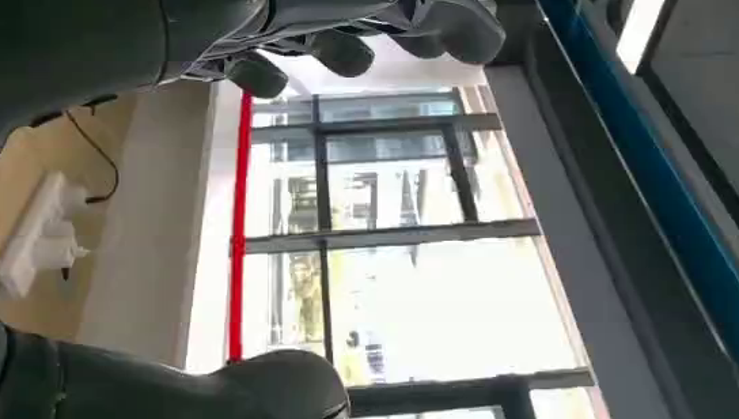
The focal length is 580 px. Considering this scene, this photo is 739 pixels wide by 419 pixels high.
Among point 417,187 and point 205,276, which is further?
point 417,187

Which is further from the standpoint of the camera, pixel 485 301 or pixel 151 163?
pixel 485 301

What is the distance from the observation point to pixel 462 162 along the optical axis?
5.33m

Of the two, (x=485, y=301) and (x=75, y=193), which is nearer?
(x=75, y=193)

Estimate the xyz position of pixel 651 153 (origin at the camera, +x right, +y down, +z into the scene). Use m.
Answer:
(1.301, -0.262, 2.708)

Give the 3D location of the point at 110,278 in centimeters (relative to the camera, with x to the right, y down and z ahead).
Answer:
(-46.0, 12.2, 102.2)

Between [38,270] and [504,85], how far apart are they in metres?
4.91

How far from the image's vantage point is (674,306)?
3.71 m

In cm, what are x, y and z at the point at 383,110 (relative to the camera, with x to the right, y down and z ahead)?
(13.4, -95.9, 564.7)

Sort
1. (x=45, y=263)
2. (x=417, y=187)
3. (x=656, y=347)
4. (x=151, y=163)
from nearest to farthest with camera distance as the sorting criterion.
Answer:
(x=45, y=263)
(x=151, y=163)
(x=656, y=347)
(x=417, y=187)

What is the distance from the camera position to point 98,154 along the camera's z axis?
1072 millimetres

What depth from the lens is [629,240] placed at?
4.00m

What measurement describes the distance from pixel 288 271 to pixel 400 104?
80.09 inches

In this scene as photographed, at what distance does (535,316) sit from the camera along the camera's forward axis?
14.718 feet

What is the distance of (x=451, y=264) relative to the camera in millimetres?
4743

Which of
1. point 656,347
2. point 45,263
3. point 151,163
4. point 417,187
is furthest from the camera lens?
point 417,187

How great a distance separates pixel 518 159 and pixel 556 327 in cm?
134.1

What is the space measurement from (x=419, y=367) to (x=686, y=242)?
2242 millimetres

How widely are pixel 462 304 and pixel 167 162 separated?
3644 mm

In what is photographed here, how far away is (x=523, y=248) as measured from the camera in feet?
15.80

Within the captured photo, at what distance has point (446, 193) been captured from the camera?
201.94 inches

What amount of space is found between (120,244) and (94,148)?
182 mm

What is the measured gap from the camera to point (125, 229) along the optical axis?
1.08 meters
